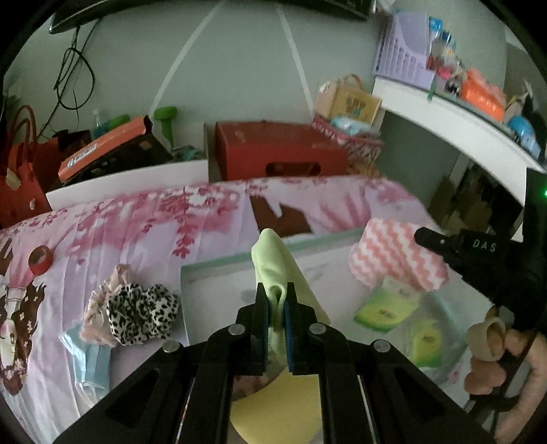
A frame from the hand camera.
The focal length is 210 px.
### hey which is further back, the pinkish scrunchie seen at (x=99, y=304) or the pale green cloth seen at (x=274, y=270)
the pinkish scrunchie

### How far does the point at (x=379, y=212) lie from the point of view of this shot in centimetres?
around 36.6 centimetres

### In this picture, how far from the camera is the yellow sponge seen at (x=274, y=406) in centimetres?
around 11.6 centimetres

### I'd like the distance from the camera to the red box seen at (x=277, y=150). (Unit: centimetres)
around 45.4 centimetres

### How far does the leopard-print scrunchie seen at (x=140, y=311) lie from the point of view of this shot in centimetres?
around 16.0 centimetres

